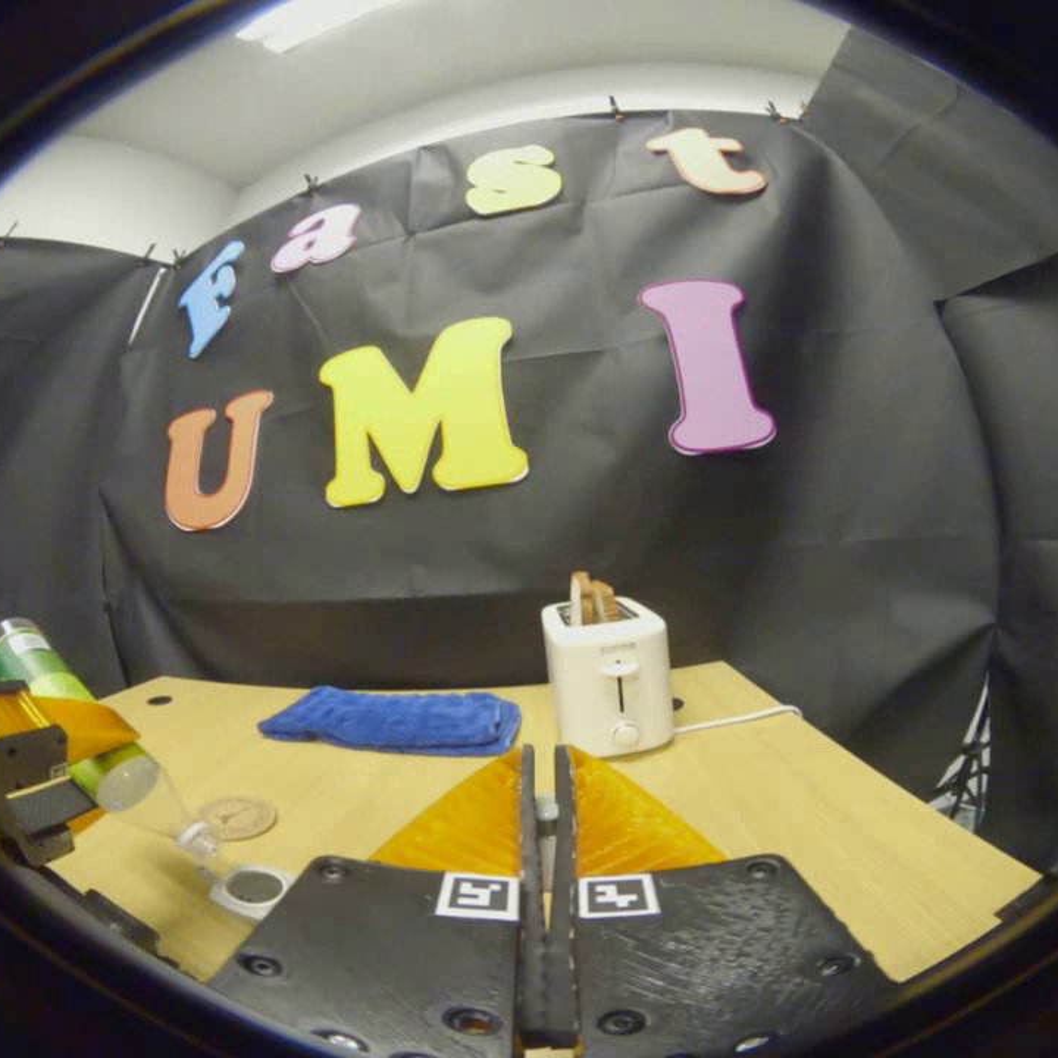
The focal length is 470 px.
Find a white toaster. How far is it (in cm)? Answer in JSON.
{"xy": [607, 659], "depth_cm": 43.5}
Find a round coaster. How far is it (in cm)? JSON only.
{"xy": [241, 817], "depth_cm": 30.6}
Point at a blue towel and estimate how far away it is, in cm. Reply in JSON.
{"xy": [450, 725], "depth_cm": 52.5}
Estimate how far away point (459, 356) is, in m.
0.69
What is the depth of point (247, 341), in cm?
77.1
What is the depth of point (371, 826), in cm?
33.0
